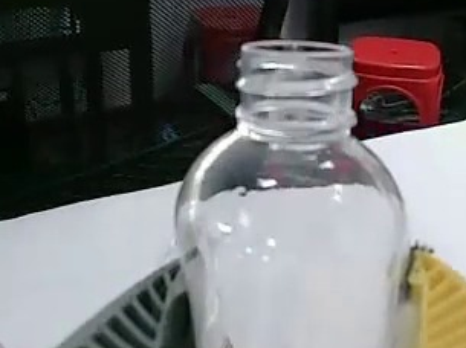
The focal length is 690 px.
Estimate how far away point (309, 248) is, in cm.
11.1
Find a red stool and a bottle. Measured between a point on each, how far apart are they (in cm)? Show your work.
Red stool: at (398, 70), depth ≈ 168.5 cm
Bottle: at (289, 211), depth ≈ 11.1 cm
Offset in the image plane ≈ 33.8 cm
Depth offset = 168.5 − 11.1 = 157.4 cm
Total distance = √(offset in the image plane² + depth offset²) = √(33.8² + 157.4²) = 161.0 cm
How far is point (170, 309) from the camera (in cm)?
10.7
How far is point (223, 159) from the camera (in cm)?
11.7
